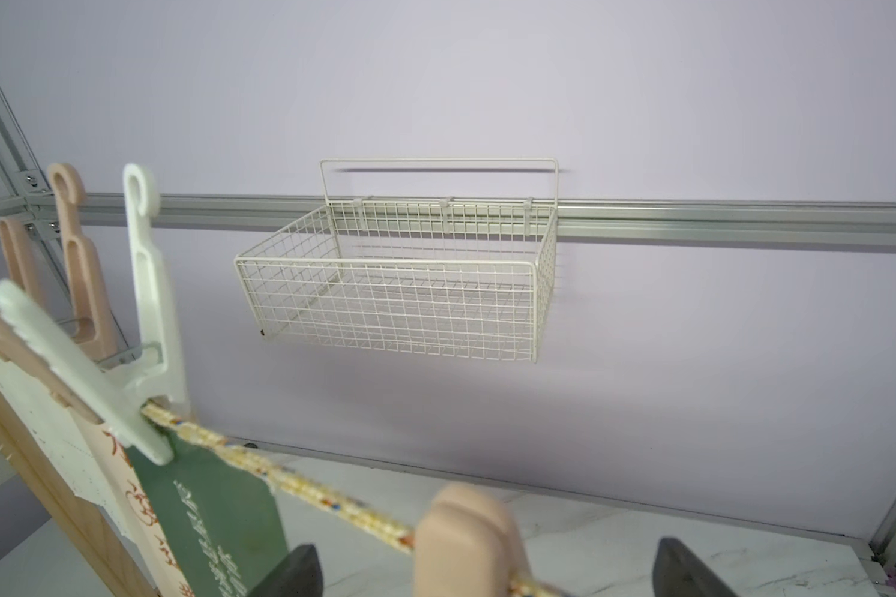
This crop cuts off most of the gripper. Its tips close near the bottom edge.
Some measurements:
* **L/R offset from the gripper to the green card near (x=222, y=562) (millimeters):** 106 to the left
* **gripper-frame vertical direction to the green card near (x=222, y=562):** down
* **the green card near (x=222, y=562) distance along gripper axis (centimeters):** 4.3
